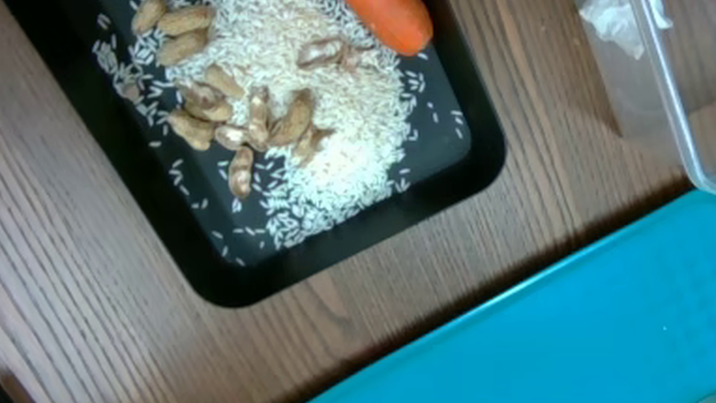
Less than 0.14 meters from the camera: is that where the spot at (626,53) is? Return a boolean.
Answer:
false
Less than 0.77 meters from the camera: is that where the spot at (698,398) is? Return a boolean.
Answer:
true
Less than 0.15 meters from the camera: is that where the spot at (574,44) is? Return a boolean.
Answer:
false
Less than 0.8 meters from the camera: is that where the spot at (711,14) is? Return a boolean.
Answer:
true
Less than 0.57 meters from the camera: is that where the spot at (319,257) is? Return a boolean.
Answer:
true
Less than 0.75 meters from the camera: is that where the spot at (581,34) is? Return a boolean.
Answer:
true
